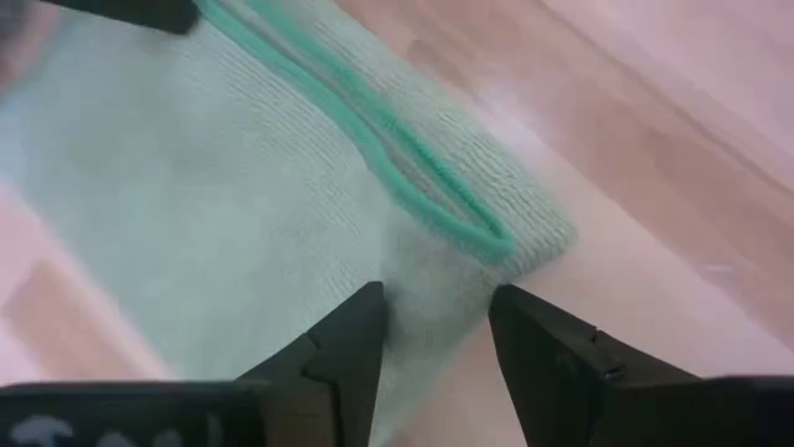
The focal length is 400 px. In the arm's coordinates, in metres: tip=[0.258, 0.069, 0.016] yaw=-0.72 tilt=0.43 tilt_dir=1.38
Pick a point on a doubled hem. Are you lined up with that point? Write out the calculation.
Doubled hem: pixel (478, 236)
Spot straight below the gripper: (443, 285)
Error right in the picture ≈ 0.010 m
Error up in the picture ≈ 0.016 m
Picture right, in the arm's axes = (cos(yaw), sin(yaw)) = (cos(-0.72), sin(-0.72)) = (0.752, -0.659)
Picture up, in the arm's axes = (-sin(yaw), cos(yaw)) = (0.659, 0.752)
Move = error right × picture right + error up × picture up = 0.010 × (0.752, -0.659) + 0.016 × (0.659, 0.752) = (0.018, 0.005) m
New position = tip + move = (0.258, 0.069) + (0.018, 0.005) = (0.276, 0.074) m
Length of the move = √(0.018² + 0.005²) = 0.019 m
Lined up (within 0.02 m)? 0.019 < 0.02, so yes
